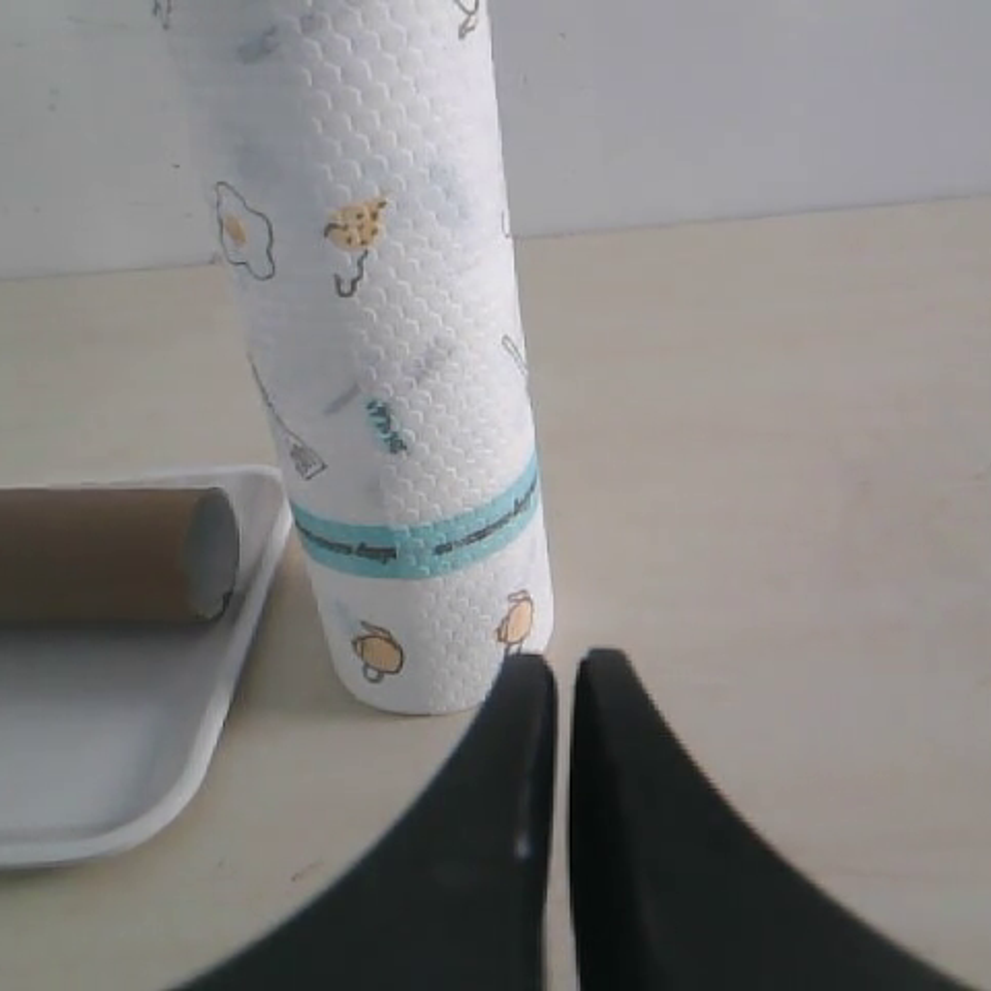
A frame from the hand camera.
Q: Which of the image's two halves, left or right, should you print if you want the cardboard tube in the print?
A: Left
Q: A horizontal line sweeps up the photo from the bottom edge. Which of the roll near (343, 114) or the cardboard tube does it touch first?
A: The cardboard tube
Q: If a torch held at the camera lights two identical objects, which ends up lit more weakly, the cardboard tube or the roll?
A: The cardboard tube
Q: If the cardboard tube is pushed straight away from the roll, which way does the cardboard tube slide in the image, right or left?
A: Left
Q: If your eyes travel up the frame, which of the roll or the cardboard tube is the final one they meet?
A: The roll
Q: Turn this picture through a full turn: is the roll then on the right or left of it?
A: Left
